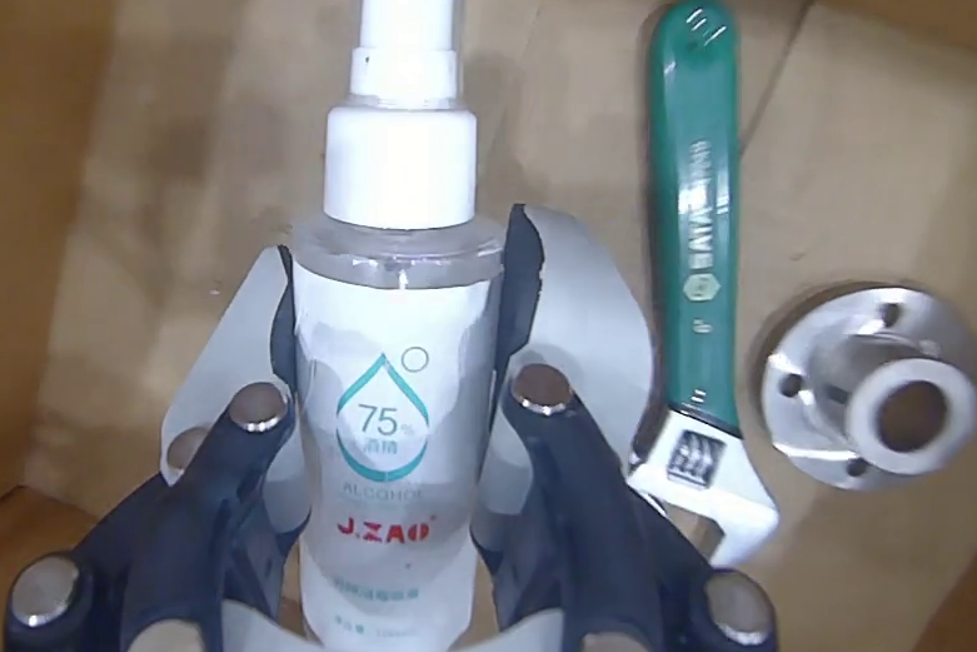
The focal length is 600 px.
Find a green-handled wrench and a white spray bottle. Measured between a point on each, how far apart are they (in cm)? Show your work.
Green-handled wrench: pixel (697, 464), depth: about 16.1 cm
White spray bottle: pixel (397, 268), depth: about 9.7 cm
Difference in the image plane: about 9.8 cm
Depth difference = 16.1 - 9.7 = 6.4 cm
Total distance = sqrt(difference in the image plane^2 + depth difference^2) = sqrt(9.8^2 + 6.4^2) = 11.7 cm
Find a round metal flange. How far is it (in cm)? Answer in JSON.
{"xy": [870, 378], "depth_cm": 14.6}
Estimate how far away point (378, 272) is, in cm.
9.7
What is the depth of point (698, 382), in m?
0.157
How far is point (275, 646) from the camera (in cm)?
6.0
